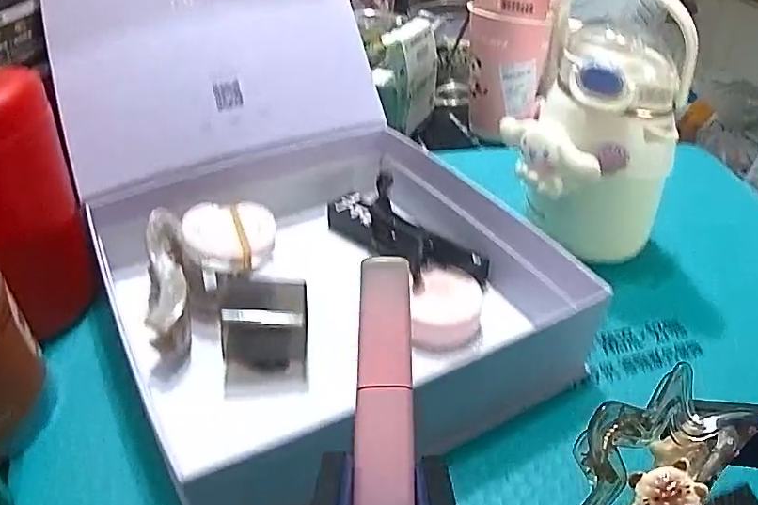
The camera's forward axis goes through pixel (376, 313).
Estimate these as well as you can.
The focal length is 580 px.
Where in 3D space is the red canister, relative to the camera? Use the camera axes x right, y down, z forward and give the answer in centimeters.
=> [-19.3, -6.6, 24.9]
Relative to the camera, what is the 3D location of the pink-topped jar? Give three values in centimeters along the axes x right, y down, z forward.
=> [-8.1, -4.6, 30.9]
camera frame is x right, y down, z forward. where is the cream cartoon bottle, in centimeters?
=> [13.8, -9.8, 31.7]
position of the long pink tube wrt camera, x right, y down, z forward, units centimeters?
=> [0.1, 2.5, 12.0]
